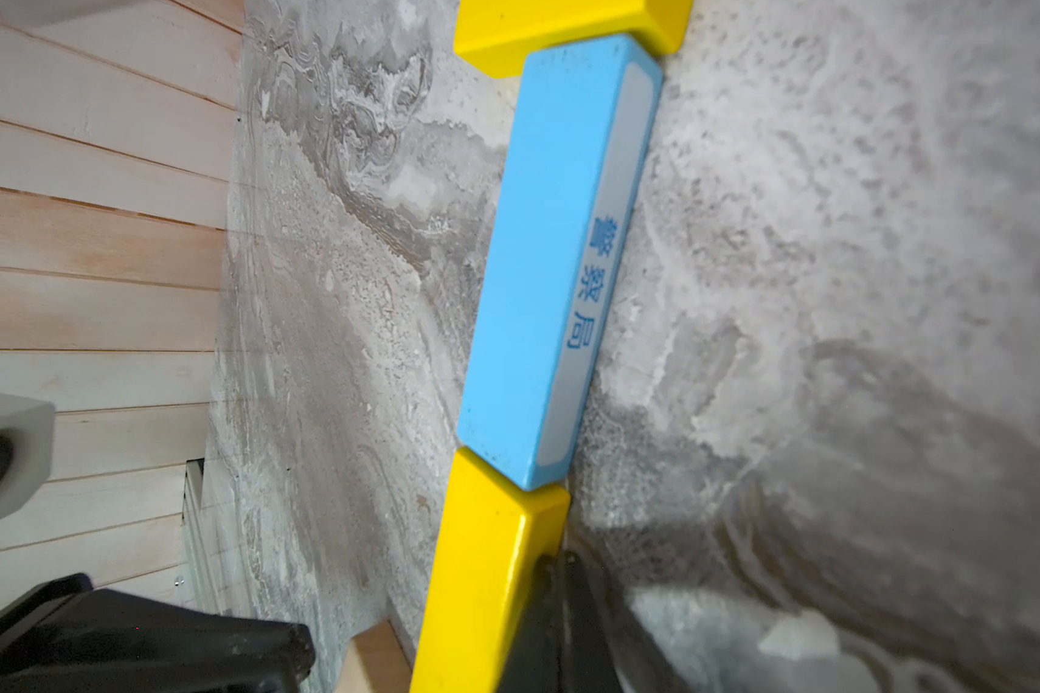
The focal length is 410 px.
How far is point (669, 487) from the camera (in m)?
0.082
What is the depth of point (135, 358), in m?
0.427
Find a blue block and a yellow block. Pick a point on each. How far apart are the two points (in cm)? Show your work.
Blue block: at (590, 90), depth: about 7.8 cm
Yellow block: at (513, 20), depth: about 9.1 cm
Difference across the image: about 2.8 cm
Depth difference = 9.1 - 7.8 = 1.3 cm
Total distance = sqrt(difference across the image^2 + depth difference^2) = sqrt(2.8^2 + 1.3^2) = 3.1 cm
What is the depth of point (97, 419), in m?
0.423
